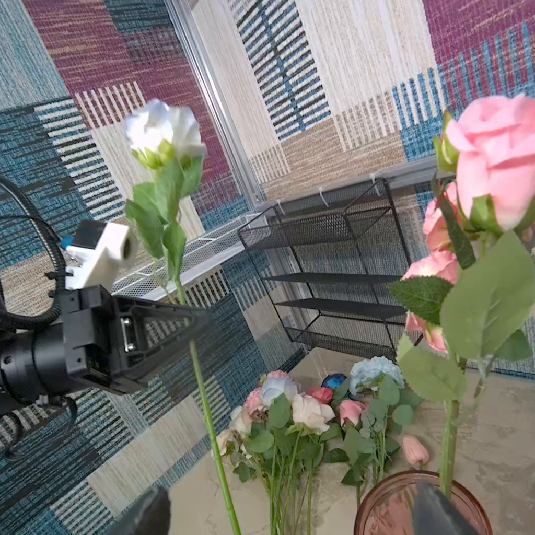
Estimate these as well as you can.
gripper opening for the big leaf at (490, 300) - 2 in.
